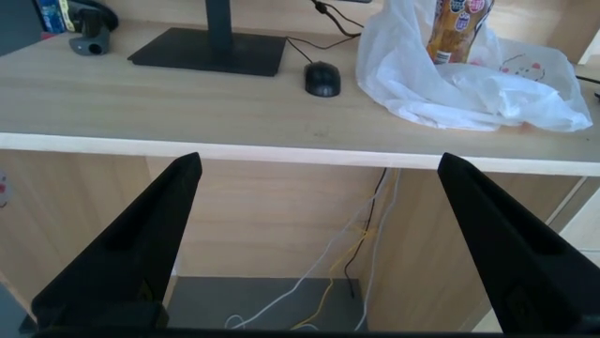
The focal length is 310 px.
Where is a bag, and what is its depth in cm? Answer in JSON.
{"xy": [513, 88], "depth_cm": 30.2}
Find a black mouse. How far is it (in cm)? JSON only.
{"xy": [322, 73], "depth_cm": 41.3}
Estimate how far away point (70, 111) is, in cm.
33.9
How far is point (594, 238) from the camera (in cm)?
43.7
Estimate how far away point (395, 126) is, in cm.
36.4
